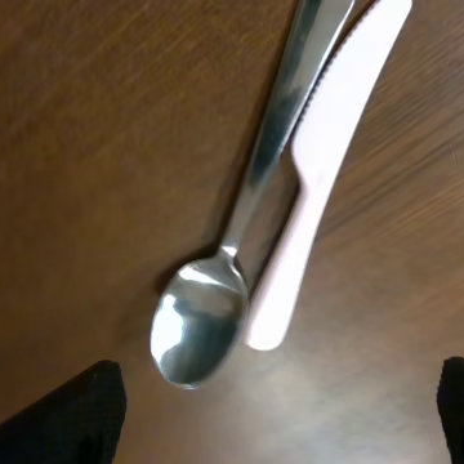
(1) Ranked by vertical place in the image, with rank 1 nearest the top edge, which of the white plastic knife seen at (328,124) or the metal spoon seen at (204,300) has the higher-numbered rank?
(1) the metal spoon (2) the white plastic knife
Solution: 1
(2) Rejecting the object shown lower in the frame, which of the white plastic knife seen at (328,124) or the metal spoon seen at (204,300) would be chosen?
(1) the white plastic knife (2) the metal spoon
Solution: 1
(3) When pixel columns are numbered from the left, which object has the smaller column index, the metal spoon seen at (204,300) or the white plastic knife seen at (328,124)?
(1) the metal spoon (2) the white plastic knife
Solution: 1
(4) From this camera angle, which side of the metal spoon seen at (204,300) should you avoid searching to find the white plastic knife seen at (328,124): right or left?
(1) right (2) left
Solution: 2
